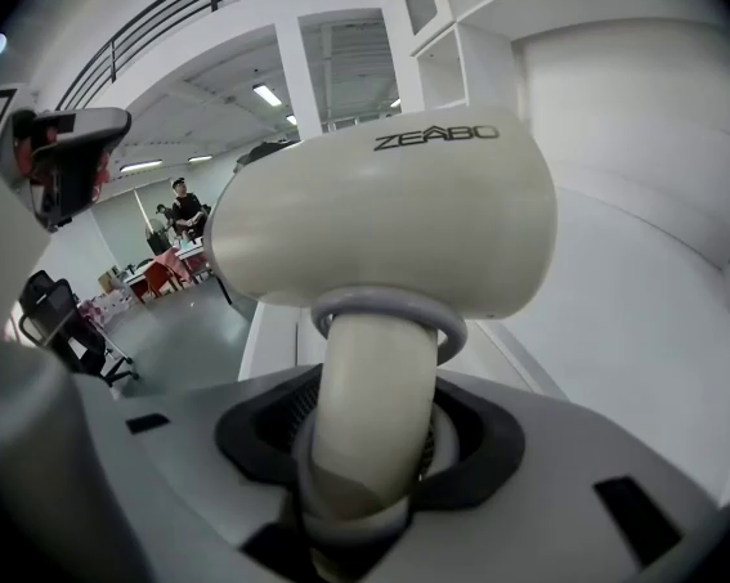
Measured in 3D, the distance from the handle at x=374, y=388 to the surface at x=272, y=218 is 7.9 centimeters.
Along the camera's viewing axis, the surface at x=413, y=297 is 6.8 centimeters out.
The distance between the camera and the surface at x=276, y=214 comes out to 7.4 centimeters.
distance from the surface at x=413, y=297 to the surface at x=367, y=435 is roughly 5.5 centimeters
